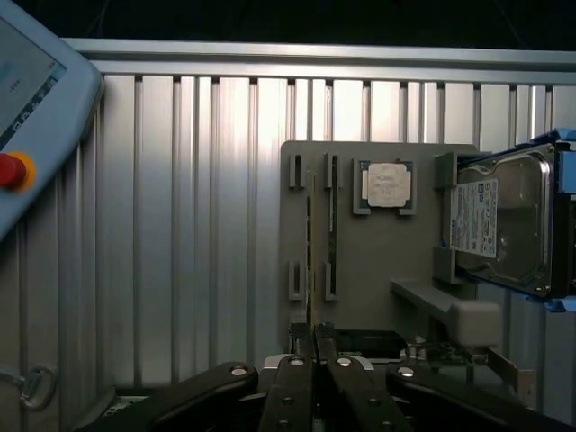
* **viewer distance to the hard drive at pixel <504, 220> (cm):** 26.4
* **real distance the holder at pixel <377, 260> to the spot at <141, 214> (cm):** 25.0
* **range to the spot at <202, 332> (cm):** 37.1
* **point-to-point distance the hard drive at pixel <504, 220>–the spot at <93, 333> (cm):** 39.9
